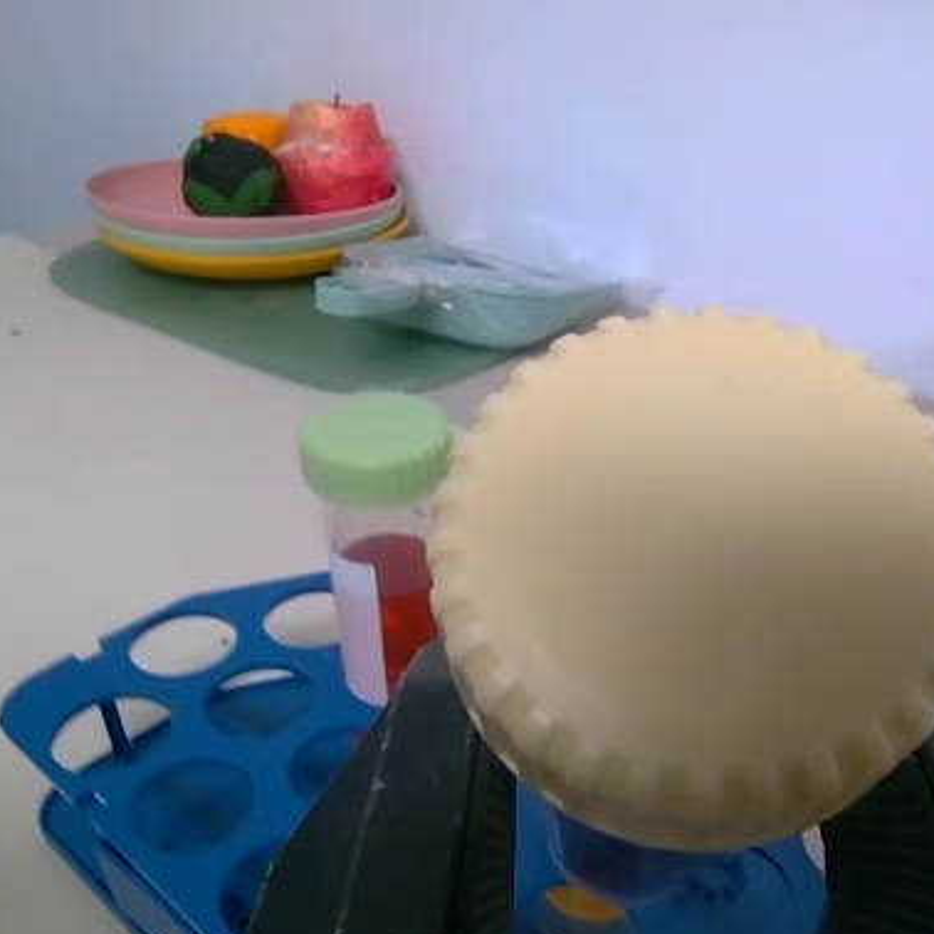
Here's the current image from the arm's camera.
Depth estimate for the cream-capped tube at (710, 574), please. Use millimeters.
63 mm.
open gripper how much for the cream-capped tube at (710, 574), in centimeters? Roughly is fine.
4 cm.
